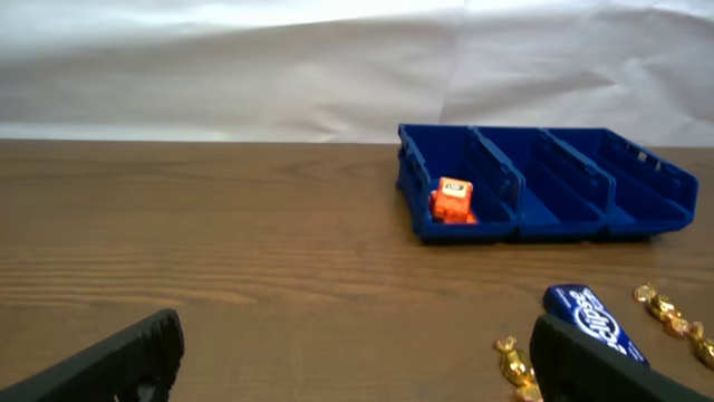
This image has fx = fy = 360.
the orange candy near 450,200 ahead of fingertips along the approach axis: 0.285 m
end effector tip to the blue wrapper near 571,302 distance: 0.281 m
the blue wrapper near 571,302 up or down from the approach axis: down
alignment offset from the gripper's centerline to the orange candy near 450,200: right by 0.090 m; down by 0.099 m
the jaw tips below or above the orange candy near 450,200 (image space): below
